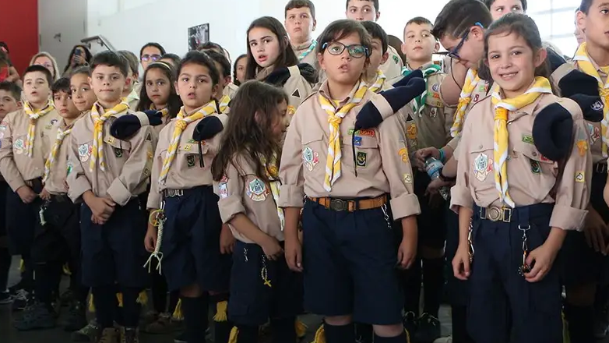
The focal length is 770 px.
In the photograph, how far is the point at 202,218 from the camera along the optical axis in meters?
3.29

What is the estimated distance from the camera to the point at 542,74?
2461 mm

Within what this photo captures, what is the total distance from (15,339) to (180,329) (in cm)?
87

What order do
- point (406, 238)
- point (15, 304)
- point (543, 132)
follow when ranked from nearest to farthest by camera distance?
point (543, 132) < point (406, 238) < point (15, 304)

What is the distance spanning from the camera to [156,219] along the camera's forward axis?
347 centimetres

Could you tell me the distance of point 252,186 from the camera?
3033mm

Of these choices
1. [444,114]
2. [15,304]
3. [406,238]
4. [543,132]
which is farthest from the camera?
[15,304]

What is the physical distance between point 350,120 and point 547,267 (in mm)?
851

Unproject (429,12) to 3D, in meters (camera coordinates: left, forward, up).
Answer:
(-2.36, 14.48, 3.00)

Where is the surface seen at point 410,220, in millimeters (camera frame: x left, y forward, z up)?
(-366, 2640, -169)

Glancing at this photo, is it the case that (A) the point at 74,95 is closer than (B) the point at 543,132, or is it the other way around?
(B) the point at 543,132

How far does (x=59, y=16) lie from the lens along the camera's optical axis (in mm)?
10991

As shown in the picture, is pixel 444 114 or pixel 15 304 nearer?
pixel 444 114

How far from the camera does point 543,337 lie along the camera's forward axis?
7.39ft

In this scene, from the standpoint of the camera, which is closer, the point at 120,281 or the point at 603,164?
the point at 603,164

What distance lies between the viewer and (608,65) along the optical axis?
8.90ft

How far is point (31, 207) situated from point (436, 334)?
244cm

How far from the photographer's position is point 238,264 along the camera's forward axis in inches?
119

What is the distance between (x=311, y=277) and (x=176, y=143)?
0.94 m

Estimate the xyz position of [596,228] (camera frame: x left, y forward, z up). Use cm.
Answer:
(-98, 254, -19)

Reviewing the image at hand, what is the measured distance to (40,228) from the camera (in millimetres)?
4234

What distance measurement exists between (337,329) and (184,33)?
272 inches

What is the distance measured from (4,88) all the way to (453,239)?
3.61m
